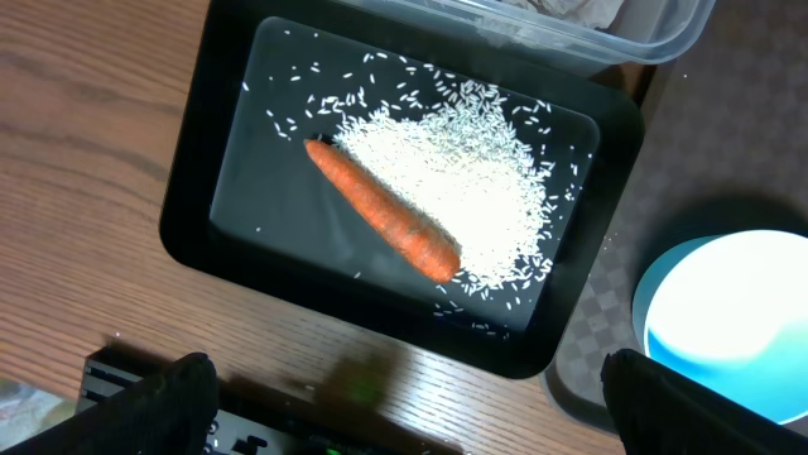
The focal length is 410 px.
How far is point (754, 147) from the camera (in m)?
0.26
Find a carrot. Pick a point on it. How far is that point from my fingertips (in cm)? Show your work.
Where the fingertips would meet: at (402, 373), depth ≈ 9.5 cm
Carrot: at (402, 228), depth ≈ 26.7 cm
Forward = object depth - fingertip depth = 26.7 - 9.5 = 17.2 cm
Right of the fingertips ≈ -0.2 cm
Down from the fingertips ≈ -3.4 cm
Distance = √(forward² + right² + down²) = √(17.2² + (-0.2)² + (-3.4)²) = 17.5 cm
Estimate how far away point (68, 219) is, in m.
0.32
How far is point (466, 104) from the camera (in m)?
0.28
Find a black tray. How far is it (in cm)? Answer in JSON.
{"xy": [243, 190], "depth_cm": 29.9}
